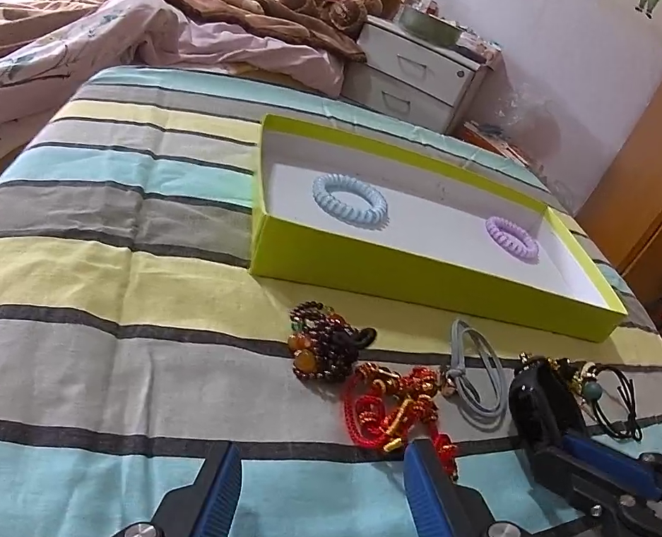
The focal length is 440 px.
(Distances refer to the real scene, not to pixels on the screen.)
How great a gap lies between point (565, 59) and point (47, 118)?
5.680ft

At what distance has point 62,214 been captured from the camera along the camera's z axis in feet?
0.632

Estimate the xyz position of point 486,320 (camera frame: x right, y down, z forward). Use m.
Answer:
(0.096, 0.030, 0.255)

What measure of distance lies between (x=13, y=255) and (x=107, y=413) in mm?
96

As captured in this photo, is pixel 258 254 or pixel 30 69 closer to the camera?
pixel 258 254

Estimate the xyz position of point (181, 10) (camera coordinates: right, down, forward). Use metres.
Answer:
(-0.341, -0.623, 0.852)

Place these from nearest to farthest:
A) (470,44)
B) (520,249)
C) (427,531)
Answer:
1. (427,531)
2. (520,249)
3. (470,44)

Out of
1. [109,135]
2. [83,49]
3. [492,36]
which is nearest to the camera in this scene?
[109,135]

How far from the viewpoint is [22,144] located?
1.736ft

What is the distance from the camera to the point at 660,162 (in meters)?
0.975

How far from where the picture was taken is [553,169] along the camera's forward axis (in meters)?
1.628

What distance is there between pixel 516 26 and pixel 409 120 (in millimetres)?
704

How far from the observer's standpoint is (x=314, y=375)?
0.172 m

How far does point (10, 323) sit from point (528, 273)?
0.345 m

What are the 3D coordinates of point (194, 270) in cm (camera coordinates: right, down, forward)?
(-6.4, 0.0, 19.8)

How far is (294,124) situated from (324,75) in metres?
1.008

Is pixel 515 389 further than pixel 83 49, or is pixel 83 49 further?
pixel 83 49

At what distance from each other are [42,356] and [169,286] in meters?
0.067

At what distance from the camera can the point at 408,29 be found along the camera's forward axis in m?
1.251

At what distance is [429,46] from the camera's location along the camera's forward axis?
4.022 ft

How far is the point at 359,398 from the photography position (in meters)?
0.169

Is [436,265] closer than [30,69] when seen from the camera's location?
Yes

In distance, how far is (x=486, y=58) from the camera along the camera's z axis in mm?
1380
